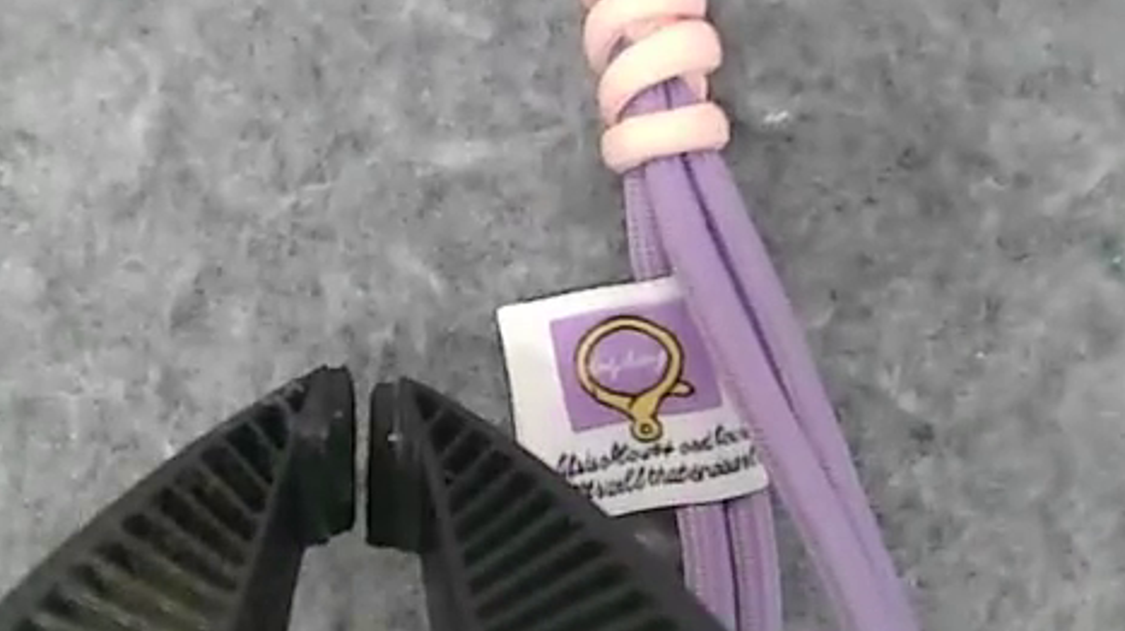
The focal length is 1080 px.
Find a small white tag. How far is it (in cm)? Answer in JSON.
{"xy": [622, 403], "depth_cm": 13.6}
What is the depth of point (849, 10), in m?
0.151
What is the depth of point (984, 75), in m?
0.153
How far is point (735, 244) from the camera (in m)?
0.131
